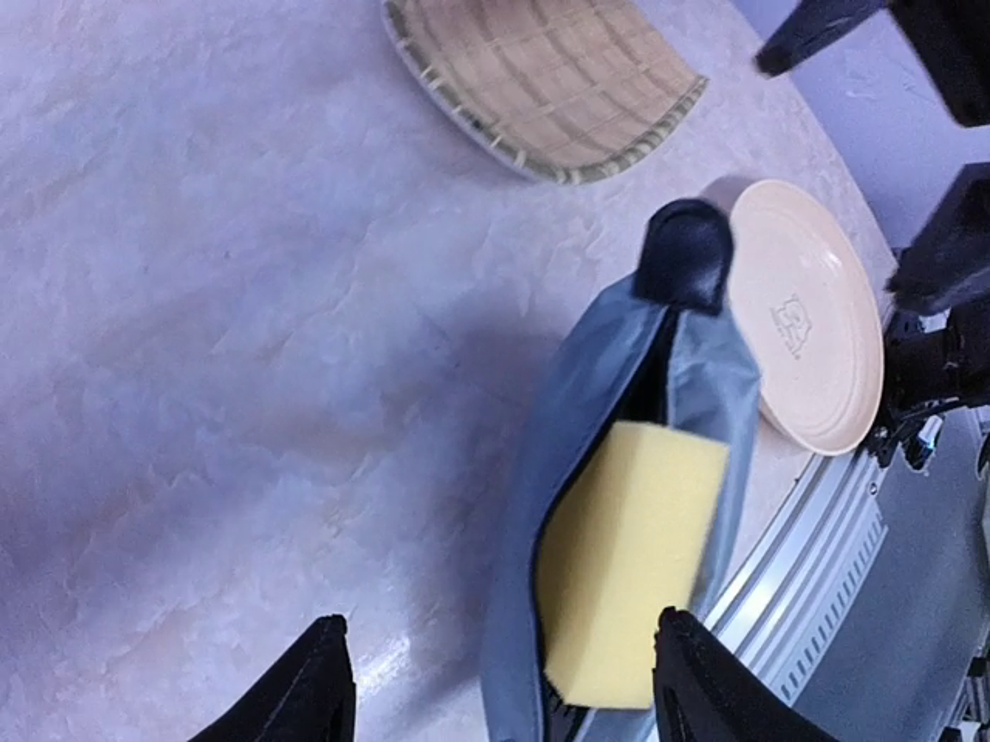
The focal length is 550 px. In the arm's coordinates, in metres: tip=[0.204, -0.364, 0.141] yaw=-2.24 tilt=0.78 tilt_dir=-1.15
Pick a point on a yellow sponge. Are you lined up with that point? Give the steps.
Yellow sponge: at (624, 540)
Going straight down, the gripper lands at: (365, 560)
Gap right in the picture ~ 0.051 m
Gap up in the picture ~ 0.013 m
Picture right, in the arm's axes = (cos(yaw), sin(yaw)) = (cos(-2.24), sin(-2.24)) = (-0.620, -0.784)
Picture up, in the arm's axes = (-sin(yaw), cos(yaw)) = (0.784, -0.620)
Move = gap right * picture right + gap up * picture up = 0.051 * (-0.620, -0.784) + 0.013 * (0.784, -0.620) = (-0.021, -0.048) m
New position = tip + move = (0.204, -0.364) + (-0.021, -0.048) = (0.183, -0.412) m
Distance to move = sqrt((-0.021)**2 + (-0.048)**2) = 0.052 m
Lined up (within 0.02 m)? 0.052 >= 0.02, so no
